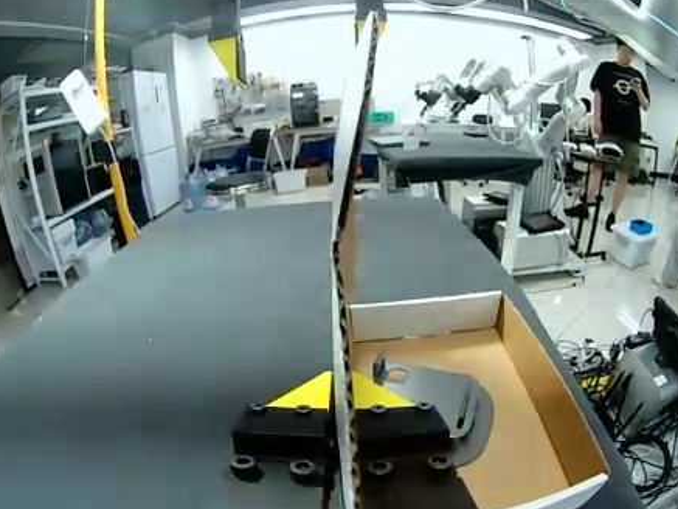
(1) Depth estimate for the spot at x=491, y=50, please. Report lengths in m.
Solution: Around 3.90 m
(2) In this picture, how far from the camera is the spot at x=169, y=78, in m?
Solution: Around 3.81 m
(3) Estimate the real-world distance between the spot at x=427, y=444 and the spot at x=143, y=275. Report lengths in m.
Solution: Around 0.51 m
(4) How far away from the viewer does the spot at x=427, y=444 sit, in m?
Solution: Around 0.07 m
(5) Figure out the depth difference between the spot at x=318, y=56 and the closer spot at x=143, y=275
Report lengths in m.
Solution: Around 3.70 m
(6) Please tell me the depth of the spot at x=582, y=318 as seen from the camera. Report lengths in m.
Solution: Around 1.34 m
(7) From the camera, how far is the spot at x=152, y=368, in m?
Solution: Around 0.26 m
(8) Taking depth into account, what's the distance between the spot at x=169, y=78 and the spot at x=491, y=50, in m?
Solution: Around 4.80 m
